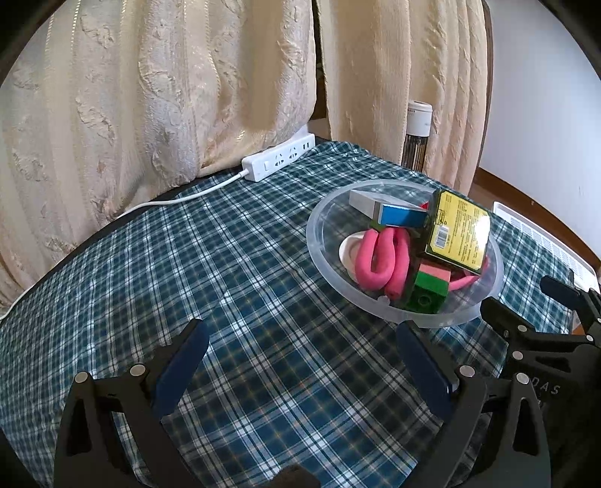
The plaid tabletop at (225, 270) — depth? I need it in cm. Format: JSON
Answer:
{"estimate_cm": 25.1}
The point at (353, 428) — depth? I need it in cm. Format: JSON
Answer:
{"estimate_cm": 13.0}
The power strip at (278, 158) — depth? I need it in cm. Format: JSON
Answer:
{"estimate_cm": 41.6}
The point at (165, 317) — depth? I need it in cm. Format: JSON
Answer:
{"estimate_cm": 20.9}
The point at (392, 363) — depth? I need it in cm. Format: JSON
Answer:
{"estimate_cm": 16.2}
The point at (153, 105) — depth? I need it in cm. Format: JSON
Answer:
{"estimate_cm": 24.1}
